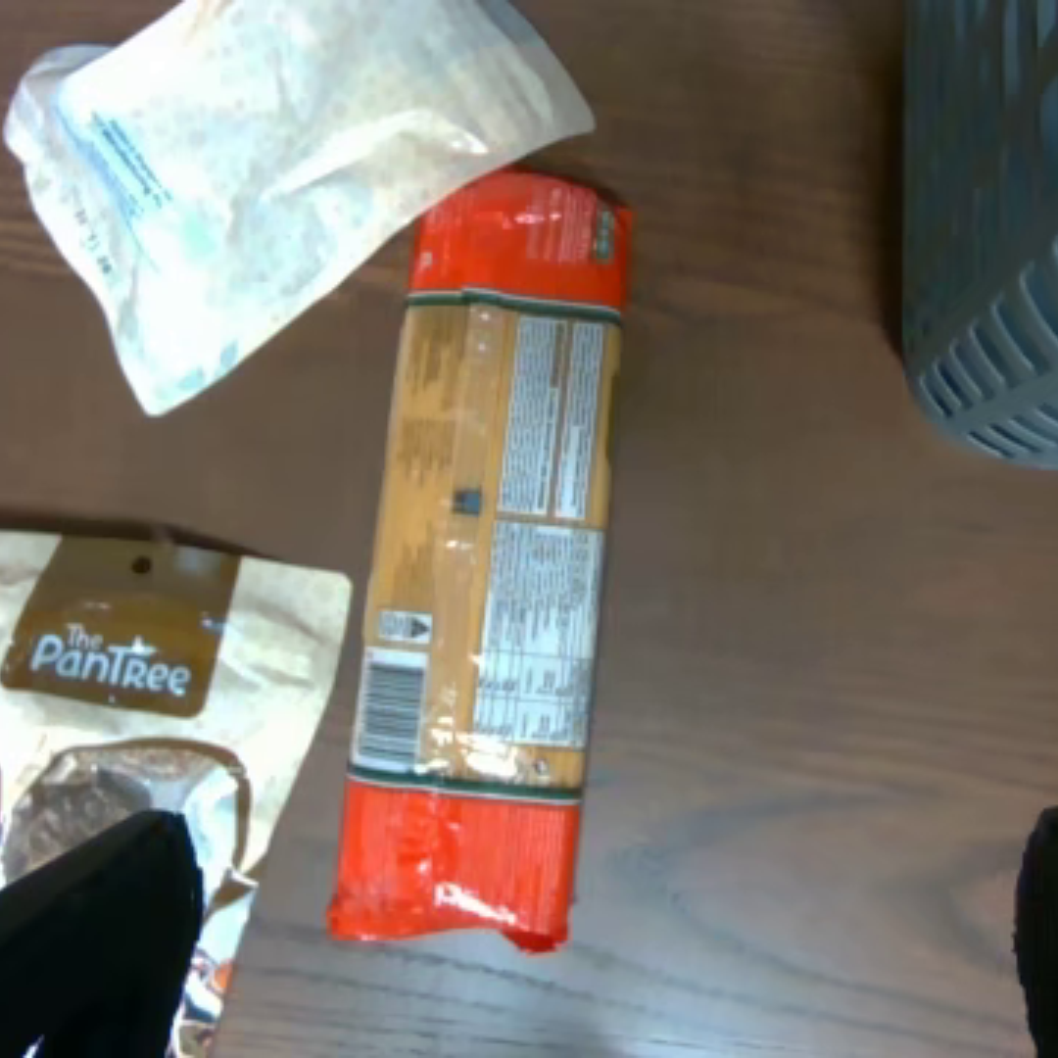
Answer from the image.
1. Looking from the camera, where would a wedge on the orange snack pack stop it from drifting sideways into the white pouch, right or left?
Left.
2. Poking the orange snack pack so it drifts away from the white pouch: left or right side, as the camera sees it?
Left.
